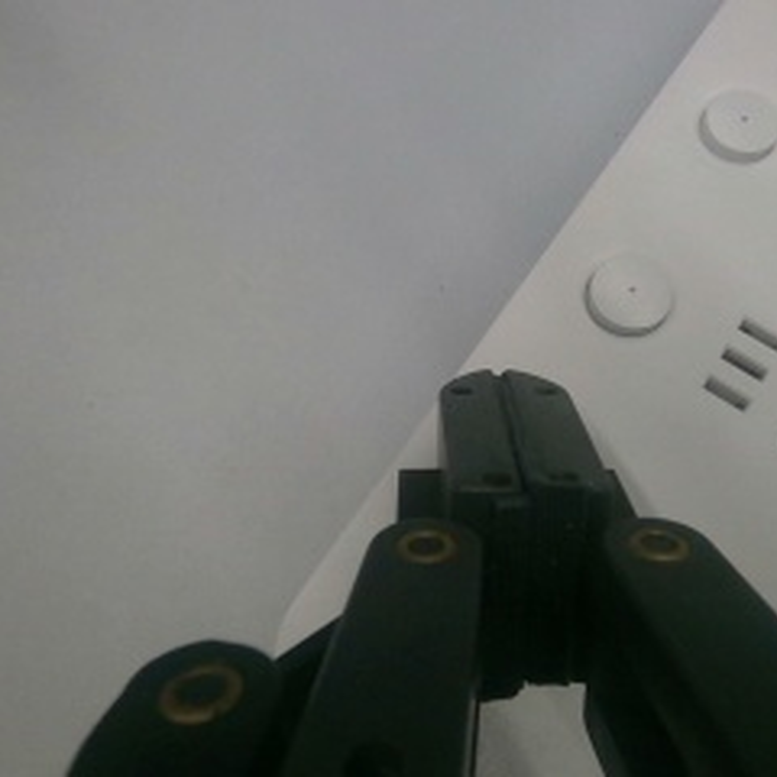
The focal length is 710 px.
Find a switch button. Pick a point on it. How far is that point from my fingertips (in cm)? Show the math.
Where the fingertips would meet: at (475, 429), depth ~ 11.2 cm
Switch button: at (629, 296), depth ~ 12.0 cm
Forward = object depth - fingertip depth = 12.0 - 11.2 = 0.8 cm
Right of the fingertips ~ 2.7 cm
Down from the fingertips ~ -2.2 cm
Distance = sqrt(forward**2 + right**2 + down**2) = sqrt(0.8**2 + 2.7**2 + (-2.2)**2) = 3.6 cm
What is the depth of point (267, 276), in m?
0.159
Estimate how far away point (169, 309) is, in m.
0.157
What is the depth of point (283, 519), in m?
0.142
